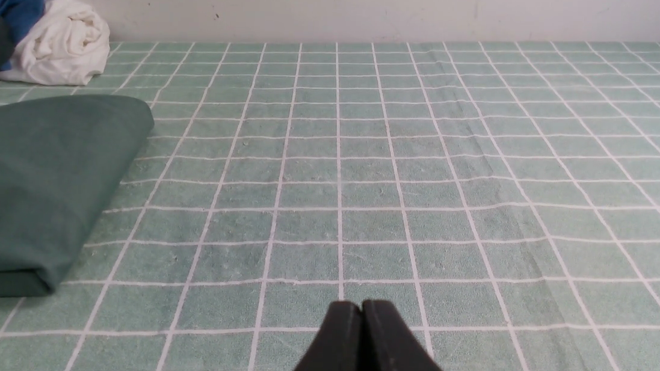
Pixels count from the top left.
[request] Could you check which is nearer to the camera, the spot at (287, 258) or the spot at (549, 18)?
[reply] the spot at (287, 258)
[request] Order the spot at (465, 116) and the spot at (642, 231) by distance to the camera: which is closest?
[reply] the spot at (642, 231)
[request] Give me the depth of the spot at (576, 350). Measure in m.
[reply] about 0.294 m
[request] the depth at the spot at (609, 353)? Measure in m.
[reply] about 0.292 m
